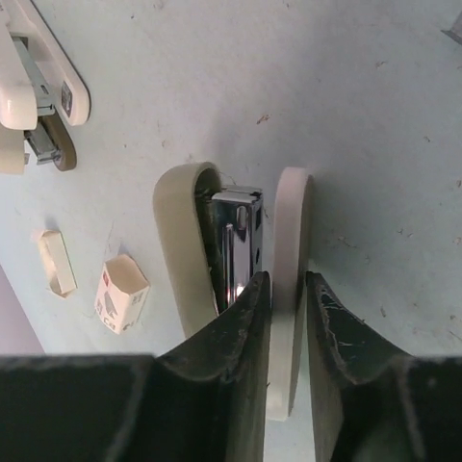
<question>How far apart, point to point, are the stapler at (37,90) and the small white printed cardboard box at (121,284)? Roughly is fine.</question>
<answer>~12cm</answer>
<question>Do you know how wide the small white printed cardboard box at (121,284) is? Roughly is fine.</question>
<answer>~3cm</answer>
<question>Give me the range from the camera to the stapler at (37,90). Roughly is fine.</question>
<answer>~24cm</answer>
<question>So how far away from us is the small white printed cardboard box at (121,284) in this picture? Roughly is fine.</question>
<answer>~26cm</answer>
